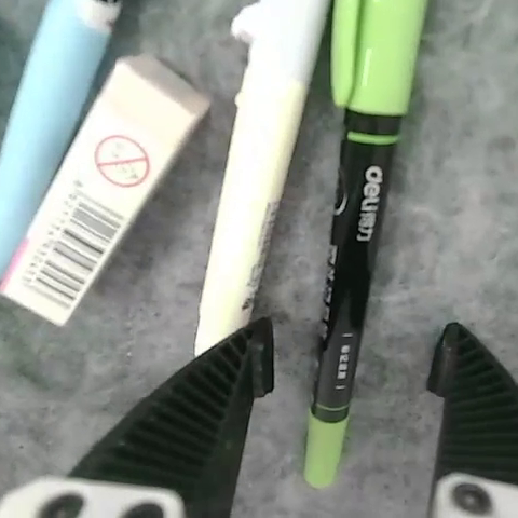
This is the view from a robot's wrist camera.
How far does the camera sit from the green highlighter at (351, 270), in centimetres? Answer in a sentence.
The camera is separated from the green highlighter at (351, 270) by 10.6 cm.
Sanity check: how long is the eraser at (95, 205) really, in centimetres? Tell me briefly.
The length of the eraser at (95, 205) is about 6.1 cm.
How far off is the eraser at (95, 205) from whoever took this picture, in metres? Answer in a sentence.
Along the camera's viewing axis, the eraser at (95, 205) is 0.096 m out.
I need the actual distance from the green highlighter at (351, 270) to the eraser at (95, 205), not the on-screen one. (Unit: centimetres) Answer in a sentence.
A straight line from the green highlighter at (351, 270) to the eraser at (95, 205) would be 5.4 cm long.
